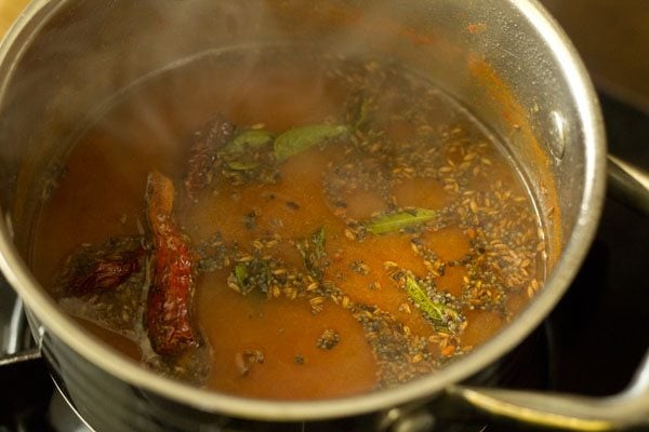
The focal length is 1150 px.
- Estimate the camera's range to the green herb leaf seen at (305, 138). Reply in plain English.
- Maybe 15.3 in.
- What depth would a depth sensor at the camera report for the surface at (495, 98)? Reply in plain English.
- The surface at (495, 98) sits about 15.7 in away.
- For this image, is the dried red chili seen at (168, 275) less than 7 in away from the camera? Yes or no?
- No
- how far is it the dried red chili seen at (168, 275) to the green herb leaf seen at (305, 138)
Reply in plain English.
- About 2.9 in, straight-line.
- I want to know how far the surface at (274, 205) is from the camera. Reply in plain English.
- I'd say 14.6 in.
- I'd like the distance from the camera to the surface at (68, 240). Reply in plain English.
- Depth: 14.1 in.
